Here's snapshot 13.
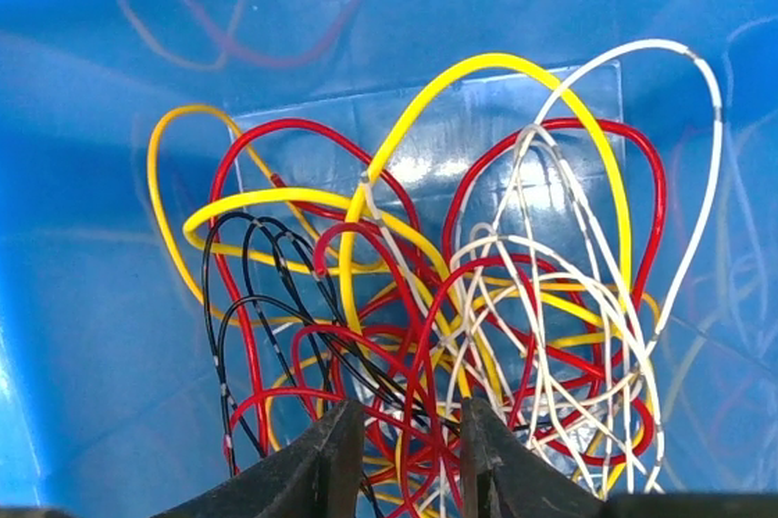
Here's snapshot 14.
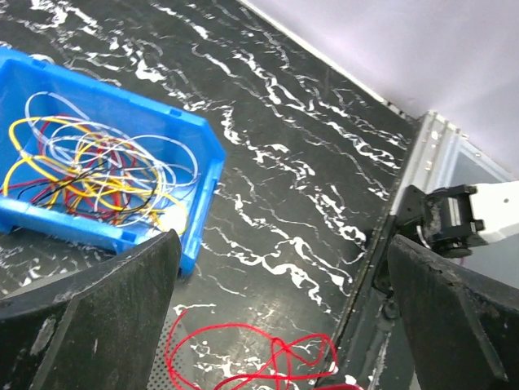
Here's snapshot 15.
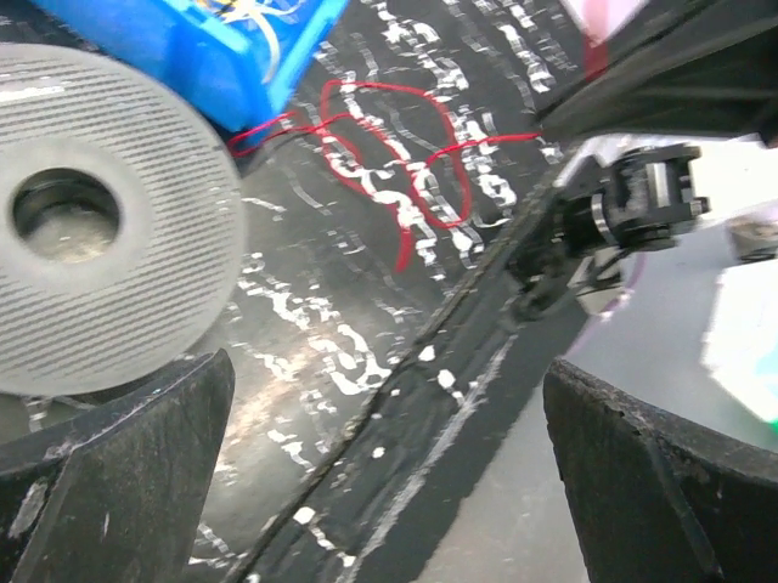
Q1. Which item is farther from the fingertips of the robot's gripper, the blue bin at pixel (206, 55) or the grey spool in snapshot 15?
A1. the grey spool

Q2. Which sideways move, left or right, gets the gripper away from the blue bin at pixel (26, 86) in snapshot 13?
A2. right

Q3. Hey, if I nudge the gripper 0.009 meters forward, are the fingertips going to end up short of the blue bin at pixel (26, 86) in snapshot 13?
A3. yes

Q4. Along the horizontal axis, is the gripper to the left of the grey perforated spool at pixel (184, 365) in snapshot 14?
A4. no

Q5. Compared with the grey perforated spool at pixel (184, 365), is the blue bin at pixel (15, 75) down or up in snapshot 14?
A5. up

